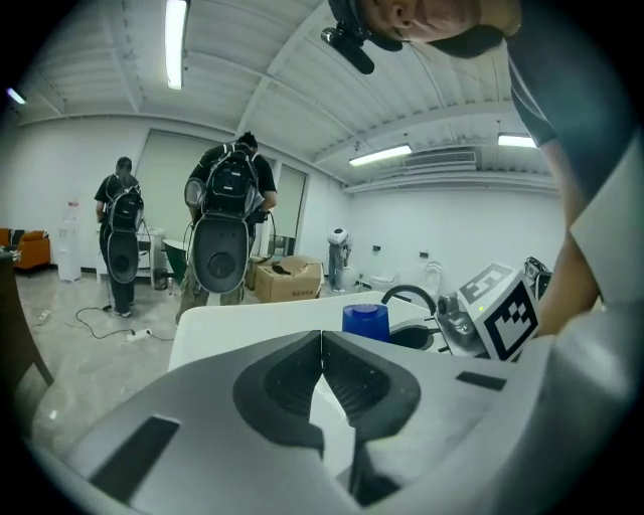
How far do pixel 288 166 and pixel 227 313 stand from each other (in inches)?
142.62

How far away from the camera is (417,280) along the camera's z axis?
3086 millimetres

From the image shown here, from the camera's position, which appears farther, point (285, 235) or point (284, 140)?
point (285, 235)

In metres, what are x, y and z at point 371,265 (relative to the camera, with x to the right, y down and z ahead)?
(1.377, 0.247, 3.994)

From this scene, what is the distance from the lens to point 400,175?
3.003m

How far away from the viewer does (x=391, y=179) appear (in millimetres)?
3136

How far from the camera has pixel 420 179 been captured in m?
2.671

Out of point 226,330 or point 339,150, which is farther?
point 339,150

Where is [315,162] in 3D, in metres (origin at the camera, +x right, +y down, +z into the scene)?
(-0.131, -2.211, 3.248)

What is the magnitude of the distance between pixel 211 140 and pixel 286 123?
1.503 m

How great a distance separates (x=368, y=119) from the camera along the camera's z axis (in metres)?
1.872

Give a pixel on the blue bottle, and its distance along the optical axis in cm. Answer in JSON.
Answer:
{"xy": [364, 319], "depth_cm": 15.1}

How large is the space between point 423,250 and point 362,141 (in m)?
2.560

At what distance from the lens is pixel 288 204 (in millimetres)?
3562

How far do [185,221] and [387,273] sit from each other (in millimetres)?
4586

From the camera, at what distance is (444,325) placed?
0.448 ft

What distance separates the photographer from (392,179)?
3.118 metres

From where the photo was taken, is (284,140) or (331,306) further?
(284,140)
